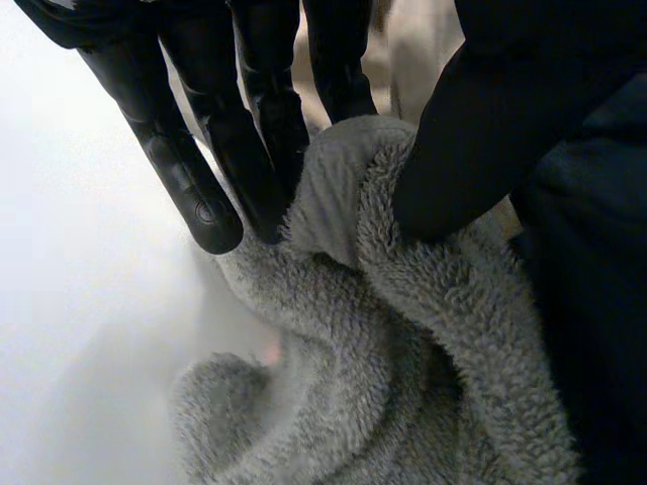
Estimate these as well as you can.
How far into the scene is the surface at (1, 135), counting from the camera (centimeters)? Close to 37.2 cm.
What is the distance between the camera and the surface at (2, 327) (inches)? I'd estimate 12.1 in.
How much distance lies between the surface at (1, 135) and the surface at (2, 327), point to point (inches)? Around 7.4 in, point to point.
